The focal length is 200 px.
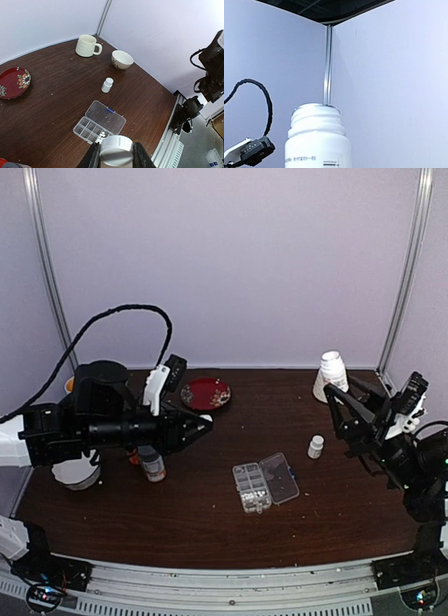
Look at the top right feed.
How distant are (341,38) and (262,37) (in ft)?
1.419

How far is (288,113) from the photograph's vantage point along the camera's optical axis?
0.914m

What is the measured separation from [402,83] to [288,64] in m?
0.522

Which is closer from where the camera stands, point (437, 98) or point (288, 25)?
point (437, 98)

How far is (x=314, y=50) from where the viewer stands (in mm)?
1058

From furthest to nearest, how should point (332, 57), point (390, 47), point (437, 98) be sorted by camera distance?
point (332, 57) > point (390, 47) > point (437, 98)

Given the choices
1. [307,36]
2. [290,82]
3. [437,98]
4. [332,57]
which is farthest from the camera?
[332,57]

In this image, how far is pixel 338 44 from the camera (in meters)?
1.104

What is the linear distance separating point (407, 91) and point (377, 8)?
43.7cm

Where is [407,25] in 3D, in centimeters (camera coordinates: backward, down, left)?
(-79.0, -24.1, -30.2)

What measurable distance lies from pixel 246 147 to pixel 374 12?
2.829 ft

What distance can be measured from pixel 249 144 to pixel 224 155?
0.049m

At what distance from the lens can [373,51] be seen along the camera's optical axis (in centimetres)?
90.7

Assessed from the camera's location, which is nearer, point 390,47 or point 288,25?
point 390,47

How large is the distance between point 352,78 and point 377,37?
23.2 cm

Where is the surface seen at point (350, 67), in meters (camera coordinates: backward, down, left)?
(-1.003, -0.081, -0.070)

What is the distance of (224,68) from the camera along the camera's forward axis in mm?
724

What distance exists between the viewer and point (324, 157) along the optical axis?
0.081 meters

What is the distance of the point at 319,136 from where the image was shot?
85 millimetres

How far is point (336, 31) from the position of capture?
113.6 cm

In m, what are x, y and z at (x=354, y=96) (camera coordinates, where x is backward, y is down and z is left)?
(-0.948, 0.057, -0.085)

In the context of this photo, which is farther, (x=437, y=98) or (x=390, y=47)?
(x=390, y=47)

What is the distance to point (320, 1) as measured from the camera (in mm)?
3680
